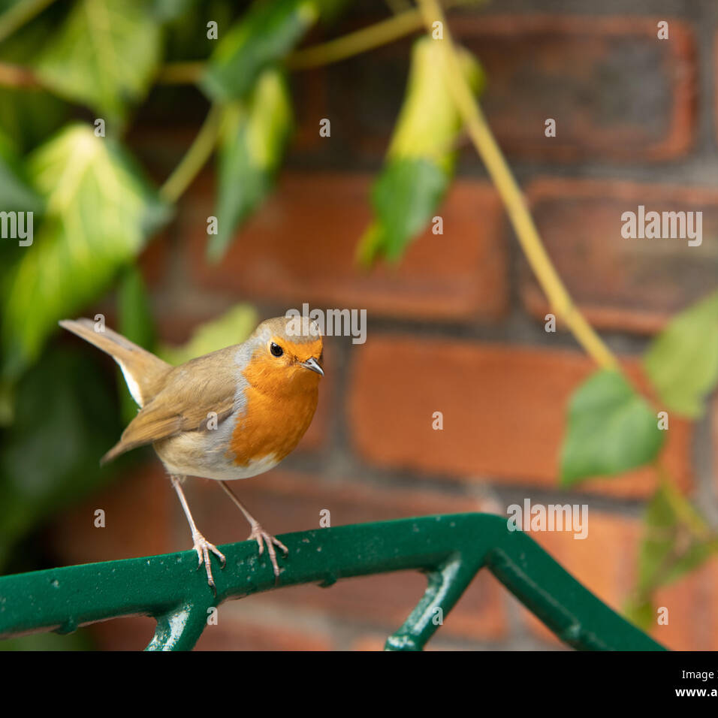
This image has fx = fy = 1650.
Query: please estimate depth for the painted green metal frame
Use mm. Roughly is fine.
Result: 592
Query: The brick at pixel 544,89 — how long is it, in mm? Roughly is fine.
Result: 212
Query: Range to the brick at pixel 544,89, in mm? Roughly is fine.
Result: 962
Query: i need the depth for the bird
Use mm. Roughly is fine.
Result: 695
